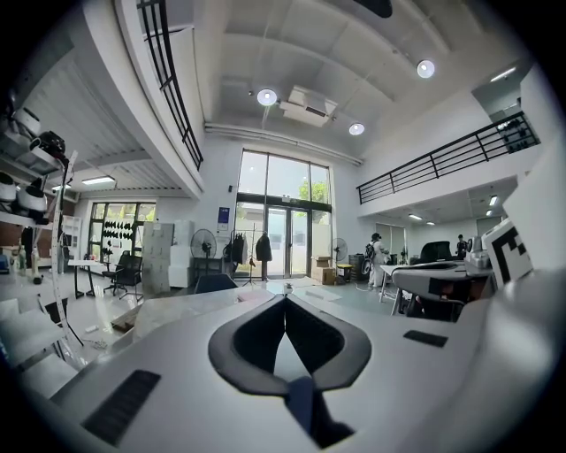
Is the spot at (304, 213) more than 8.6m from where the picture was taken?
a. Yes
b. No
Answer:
b. No
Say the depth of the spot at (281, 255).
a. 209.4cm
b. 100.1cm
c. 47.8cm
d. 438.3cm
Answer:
d. 438.3cm
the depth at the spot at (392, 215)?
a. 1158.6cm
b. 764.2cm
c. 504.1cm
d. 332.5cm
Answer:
c. 504.1cm
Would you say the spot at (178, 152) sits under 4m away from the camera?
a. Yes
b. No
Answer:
a. Yes
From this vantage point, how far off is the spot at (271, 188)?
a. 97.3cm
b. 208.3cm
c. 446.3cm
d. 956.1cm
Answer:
c. 446.3cm
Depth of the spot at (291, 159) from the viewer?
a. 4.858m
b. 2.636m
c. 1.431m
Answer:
a. 4.858m
